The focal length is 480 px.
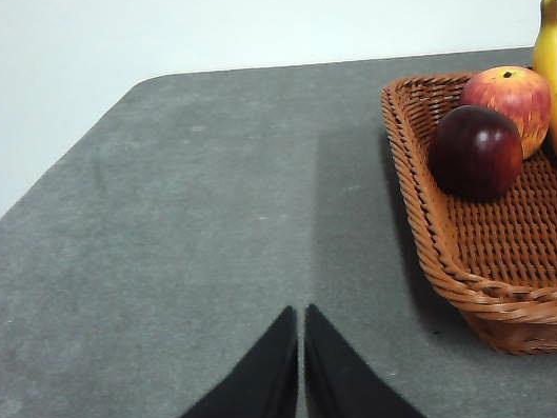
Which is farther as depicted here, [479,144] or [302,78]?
[302,78]

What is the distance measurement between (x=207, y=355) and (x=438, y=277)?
5.32 inches

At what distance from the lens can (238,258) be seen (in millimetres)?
339

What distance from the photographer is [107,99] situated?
0.751 meters

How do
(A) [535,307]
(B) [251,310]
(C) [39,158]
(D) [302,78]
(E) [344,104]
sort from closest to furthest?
(A) [535,307] < (B) [251,310] < (E) [344,104] < (D) [302,78] < (C) [39,158]

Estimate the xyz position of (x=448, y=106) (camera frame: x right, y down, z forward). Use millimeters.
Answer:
(154, -93, 427)

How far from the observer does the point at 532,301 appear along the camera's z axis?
7.83 inches

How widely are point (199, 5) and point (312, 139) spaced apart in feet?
1.026

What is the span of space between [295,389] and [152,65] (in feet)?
2.244

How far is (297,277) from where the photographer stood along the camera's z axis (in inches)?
12.40

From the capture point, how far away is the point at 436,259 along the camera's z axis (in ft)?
0.727

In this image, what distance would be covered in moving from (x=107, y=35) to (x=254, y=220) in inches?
18.55

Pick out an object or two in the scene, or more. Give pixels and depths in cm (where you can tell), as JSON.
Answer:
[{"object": "brown woven wicker basket", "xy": [462, 269]}, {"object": "dark red-purple round fruit", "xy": [475, 153], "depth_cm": 31.6}, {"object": "red apple", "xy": [514, 99], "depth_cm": 34.3}]

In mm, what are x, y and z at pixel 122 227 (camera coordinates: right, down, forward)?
(-124, 15, 389)

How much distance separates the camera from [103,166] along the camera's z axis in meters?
0.485

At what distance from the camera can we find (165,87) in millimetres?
697

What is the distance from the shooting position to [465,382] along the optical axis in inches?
9.27

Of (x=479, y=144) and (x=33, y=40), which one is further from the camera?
(x=33, y=40)
